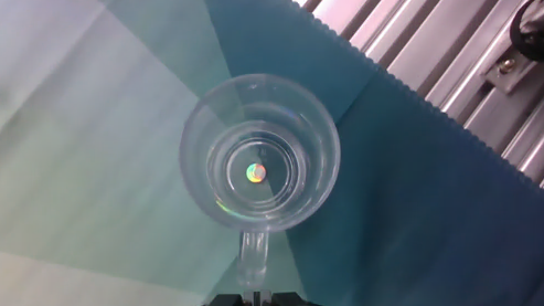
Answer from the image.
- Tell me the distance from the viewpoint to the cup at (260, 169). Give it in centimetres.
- 40.7 cm.
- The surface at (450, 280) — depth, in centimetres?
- 40.0 cm.
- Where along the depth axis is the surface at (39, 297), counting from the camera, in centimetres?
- 38.9 cm.
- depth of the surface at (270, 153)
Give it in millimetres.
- 409 mm.
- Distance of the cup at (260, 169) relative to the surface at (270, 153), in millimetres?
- 16 mm.
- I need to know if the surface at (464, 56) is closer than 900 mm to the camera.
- Yes.
